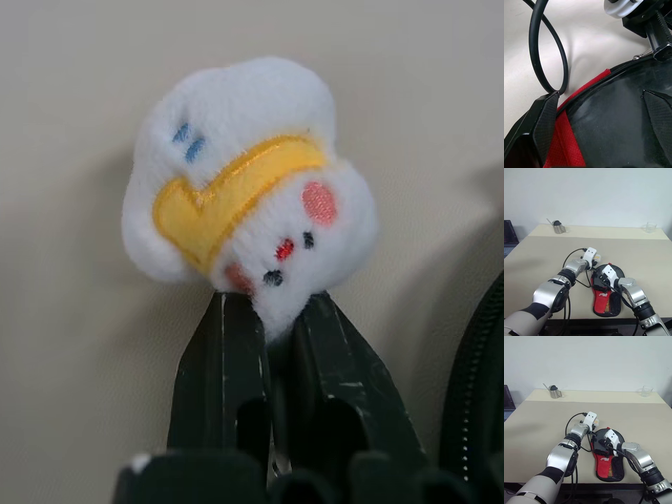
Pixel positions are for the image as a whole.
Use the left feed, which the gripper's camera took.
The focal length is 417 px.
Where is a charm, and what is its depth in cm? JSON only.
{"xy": [246, 189], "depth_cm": 7.4}
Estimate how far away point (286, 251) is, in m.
0.071
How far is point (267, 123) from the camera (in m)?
0.080
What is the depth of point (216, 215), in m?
0.075
